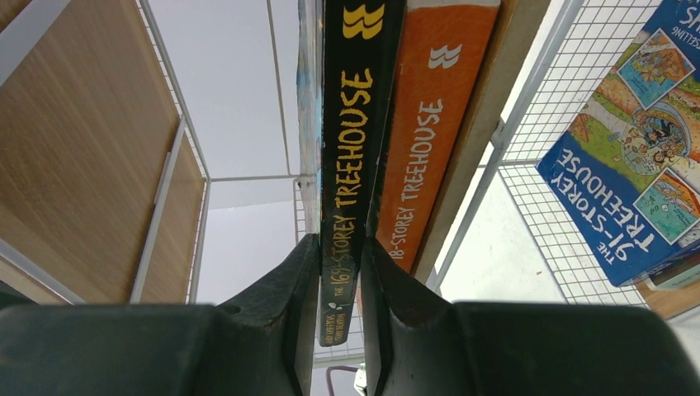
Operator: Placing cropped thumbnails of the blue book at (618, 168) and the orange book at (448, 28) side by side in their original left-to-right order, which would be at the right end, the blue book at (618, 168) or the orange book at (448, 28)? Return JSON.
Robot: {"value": "the blue book"}
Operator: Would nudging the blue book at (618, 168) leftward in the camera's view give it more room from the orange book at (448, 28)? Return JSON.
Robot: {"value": "no"}
